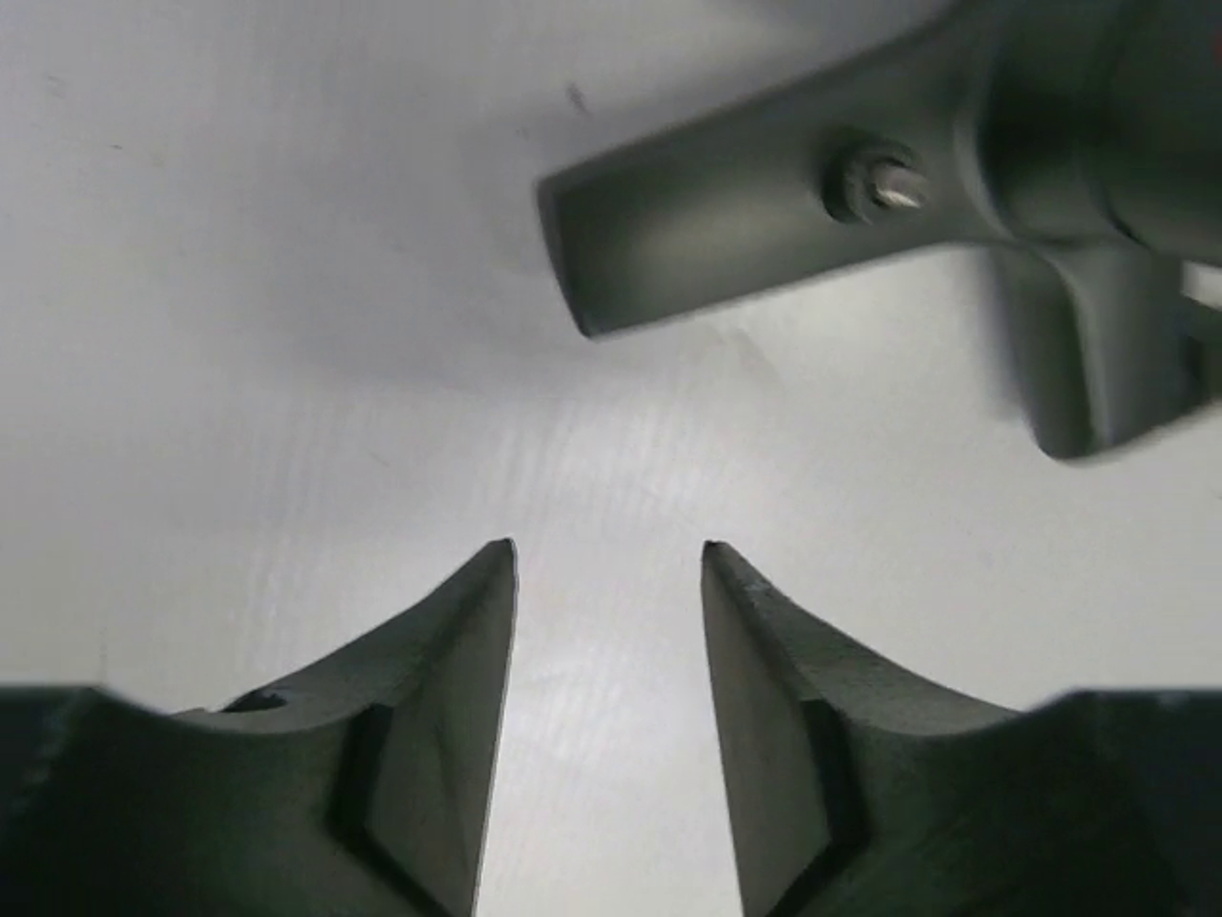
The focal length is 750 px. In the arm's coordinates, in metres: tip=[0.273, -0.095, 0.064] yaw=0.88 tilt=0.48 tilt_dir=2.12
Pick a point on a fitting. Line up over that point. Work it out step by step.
Fitting: at (764, 211)
Going straight down, the gripper lands at: (578, 459)
Gap right in the image ~ 0.029 m
Gap up in the image ~ 0.064 m
Image right, in the arm's axes = (cos(yaw), sin(yaw)) = (cos(0.88), sin(0.88)) = (0.637, 0.771)
Image up, in the arm's axes = (-sin(yaw), cos(yaw)) = (-0.771, 0.637)
Move = gap right * image right + gap up * image up = 0.029 * (0.637, 0.771) + 0.064 * (-0.771, 0.637) = (-0.031, 0.063) m
New position = tip + move = (0.273, -0.095) + (-0.031, 0.063) = (0.242, -0.032) m
Distance to move = sqrt((-0.031)**2 + 0.063**2) = 0.070 m
Already lined up (within 0.02 m)? 0.070 >= 0.02, so no
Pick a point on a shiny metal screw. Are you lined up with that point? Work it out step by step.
Shiny metal screw: at (884, 186)
Going straight down, the gripper lands at: (578, 459)
Gap right in the image ~ 0.046 m
Gap up in the image ~ 0.069 m
Image right, in the arm's axes = (cos(yaw), sin(yaw)) = (cos(0.88), sin(0.88)) = (0.637, 0.771)
Image up, in the arm's axes = (-sin(yaw), cos(yaw)) = (-0.771, 0.637)
Move = gap right * image right + gap up * image up = 0.046 * (0.637, 0.771) + 0.069 * (-0.771, 0.637) = (-0.024, 0.079) m
New position = tip + move = (0.273, -0.095) + (-0.024, 0.079) = (0.249, -0.016) m
Distance to move = sqrt((-0.024)**2 + 0.079**2) = 0.083 m
Lined up (within 0.02 m)? 0.083 >= 0.02, so no
